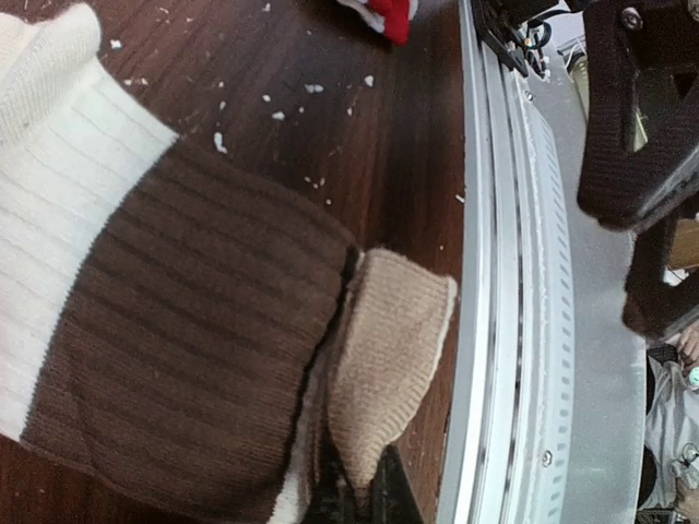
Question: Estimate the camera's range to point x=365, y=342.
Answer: 92 mm

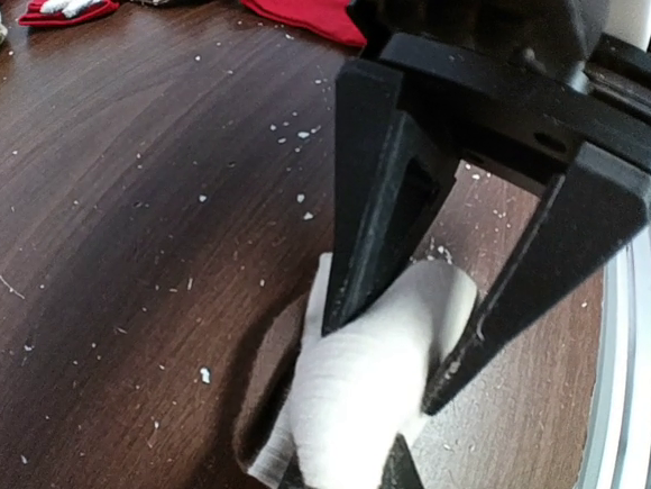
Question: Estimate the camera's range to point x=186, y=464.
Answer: 99 mm

